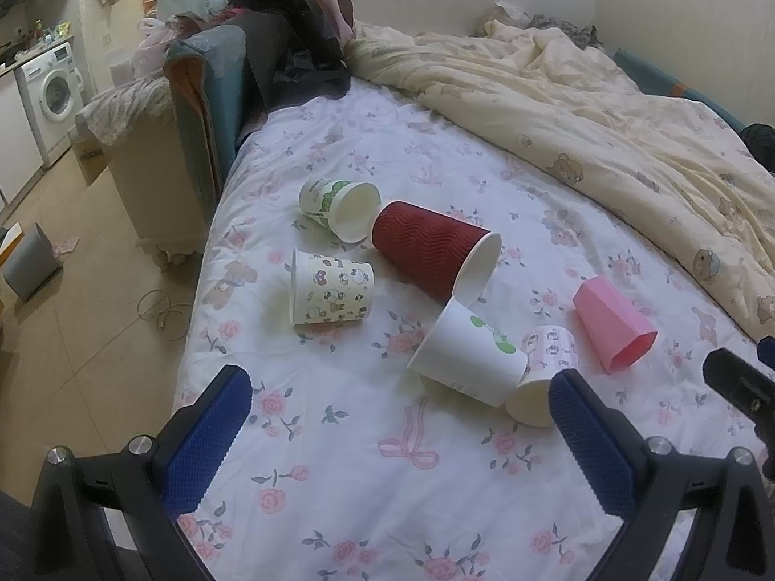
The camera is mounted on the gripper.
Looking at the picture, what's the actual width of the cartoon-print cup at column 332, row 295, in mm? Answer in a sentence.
Measured across, the cartoon-print cup at column 332, row 295 comes to 71mm.

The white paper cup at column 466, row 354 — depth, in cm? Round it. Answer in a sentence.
The estimated depth of the white paper cup at column 466, row 354 from the camera is 25cm.

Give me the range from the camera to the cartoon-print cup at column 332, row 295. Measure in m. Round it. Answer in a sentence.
The estimated depth of the cartoon-print cup at column 332, row 295 from the camera is 0.29m.

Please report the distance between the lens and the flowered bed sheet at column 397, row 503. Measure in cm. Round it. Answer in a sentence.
The distance from the camera to the flowered bed sheet at column 397, row 503 is 21cm.

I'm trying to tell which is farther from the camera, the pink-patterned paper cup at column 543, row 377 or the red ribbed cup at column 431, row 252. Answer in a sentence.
Of the two, the pink-patterned paper cup at column 543, row 377 and the red ribbed cup at column 431, row 252, the farther is the red ribbed cup.

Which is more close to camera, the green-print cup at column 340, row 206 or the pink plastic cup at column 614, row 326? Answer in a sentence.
The green-print cup at column 340, row 206 and the pink plastic cup at column 614, row 326 differ in depth, and the closer of them is the pink plastic cup.

